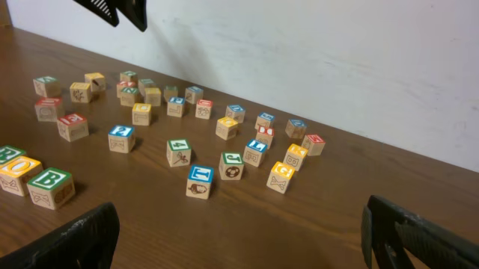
The gripper stays where it is. In which sideways direction in the picture should the yellow-faced cube @ (281, 172) be moved to line up with it?
Answer:
left
The blue-edged cube @ (200, 176) is the target. Which way does the yellow-faced cube @ (281, 172) have to move in the image to reach it, right or left?
Answer:
left
Does a forward translation of 100 mm leave the gripper's fingertips short of the point level with the yellow-faced cube @ (281, 172)?
Answer:
yes
